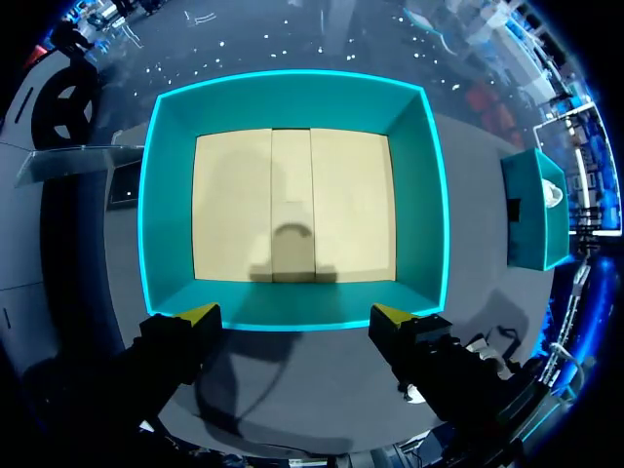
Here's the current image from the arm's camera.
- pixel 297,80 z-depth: 8.1 inches
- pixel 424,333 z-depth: 2.4 inches
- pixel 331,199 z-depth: 13.0 inches
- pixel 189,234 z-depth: 12.4 inches
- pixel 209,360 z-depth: 13.1 inches
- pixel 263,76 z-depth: 7.6 inches
